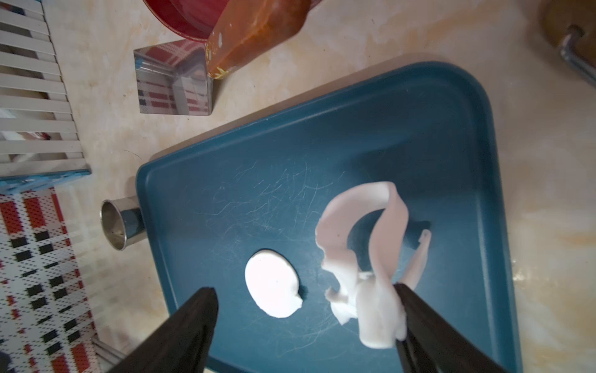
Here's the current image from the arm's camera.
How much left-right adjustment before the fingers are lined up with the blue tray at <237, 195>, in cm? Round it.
left 7cm
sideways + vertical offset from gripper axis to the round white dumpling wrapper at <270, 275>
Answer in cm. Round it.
left 3cm, down 8cm
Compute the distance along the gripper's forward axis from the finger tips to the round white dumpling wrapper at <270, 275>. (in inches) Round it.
3in
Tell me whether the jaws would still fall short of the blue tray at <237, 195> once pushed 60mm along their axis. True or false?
true
